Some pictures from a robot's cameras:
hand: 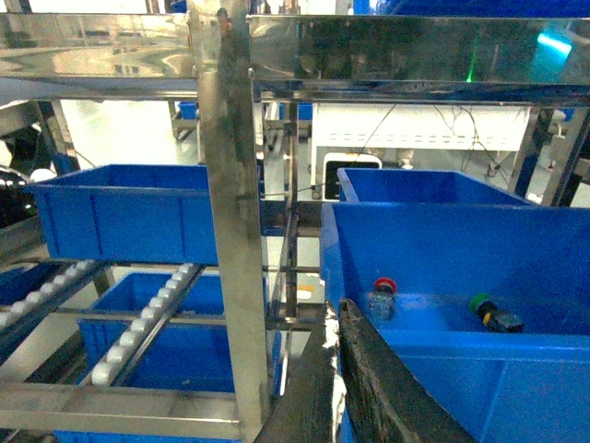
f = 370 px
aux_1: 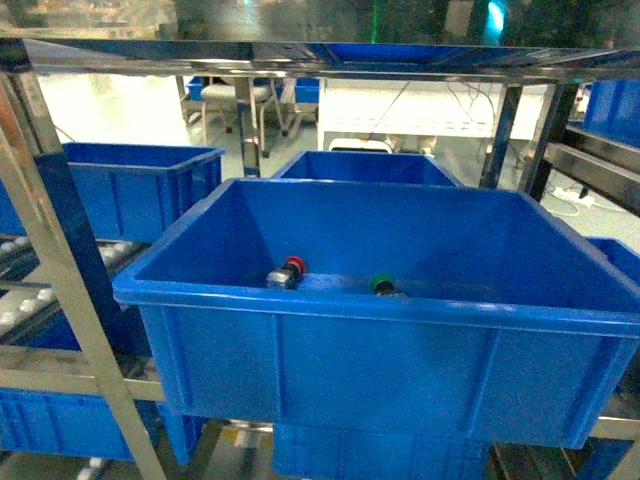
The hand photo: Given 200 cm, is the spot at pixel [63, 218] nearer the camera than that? yes
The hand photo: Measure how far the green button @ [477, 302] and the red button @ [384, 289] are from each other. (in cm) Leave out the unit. 14.8
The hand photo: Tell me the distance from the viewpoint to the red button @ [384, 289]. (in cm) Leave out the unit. 62.2
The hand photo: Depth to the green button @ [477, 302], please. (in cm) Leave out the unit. 59.8
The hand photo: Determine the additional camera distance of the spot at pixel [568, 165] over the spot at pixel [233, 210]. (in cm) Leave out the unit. 59.1
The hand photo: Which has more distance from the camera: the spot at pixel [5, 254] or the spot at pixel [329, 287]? spot at pixel [5, 254]
